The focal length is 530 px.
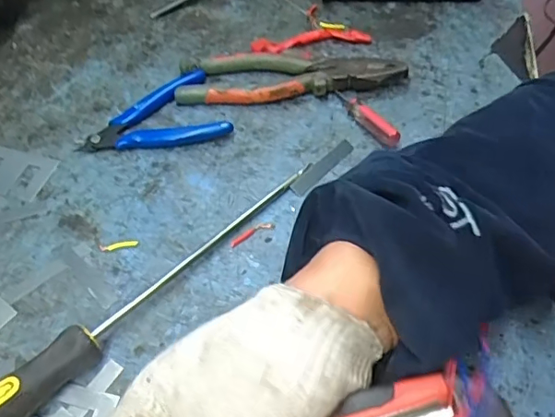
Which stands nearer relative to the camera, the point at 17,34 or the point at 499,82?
the point at 499,82

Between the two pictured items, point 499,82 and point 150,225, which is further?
point 499,82

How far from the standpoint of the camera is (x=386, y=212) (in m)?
0.252

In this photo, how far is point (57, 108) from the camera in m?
0.463

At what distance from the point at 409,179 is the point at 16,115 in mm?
353

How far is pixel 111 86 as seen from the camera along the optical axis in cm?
47.7

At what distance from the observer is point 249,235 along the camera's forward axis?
1.230ft

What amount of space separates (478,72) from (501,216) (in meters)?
0.256

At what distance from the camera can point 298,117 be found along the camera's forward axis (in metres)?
0.443

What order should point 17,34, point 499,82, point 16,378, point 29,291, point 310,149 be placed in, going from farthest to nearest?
point 17,34 → point 499,82 → point 310,149 → point 29,291 → point 16,378

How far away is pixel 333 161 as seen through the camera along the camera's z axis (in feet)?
1.370

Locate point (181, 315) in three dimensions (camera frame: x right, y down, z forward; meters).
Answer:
(-0.062, 0.068, 0.342)

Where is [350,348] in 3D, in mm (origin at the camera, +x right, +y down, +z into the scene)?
(33, 64, 244)

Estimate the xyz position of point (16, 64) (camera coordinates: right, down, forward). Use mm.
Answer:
(-244, -135, 499)

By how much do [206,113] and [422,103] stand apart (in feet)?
0.603

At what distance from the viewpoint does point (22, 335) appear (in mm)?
337

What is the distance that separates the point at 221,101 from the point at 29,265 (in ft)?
0.646

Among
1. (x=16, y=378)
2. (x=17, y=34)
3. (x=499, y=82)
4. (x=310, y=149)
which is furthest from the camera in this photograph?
(x=17, y=34)

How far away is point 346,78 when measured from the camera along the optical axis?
0.450 meters

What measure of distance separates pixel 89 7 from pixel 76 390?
40.5cm

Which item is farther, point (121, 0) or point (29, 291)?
point (121, 0)

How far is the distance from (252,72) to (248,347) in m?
0.309

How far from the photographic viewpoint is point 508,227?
265 mm
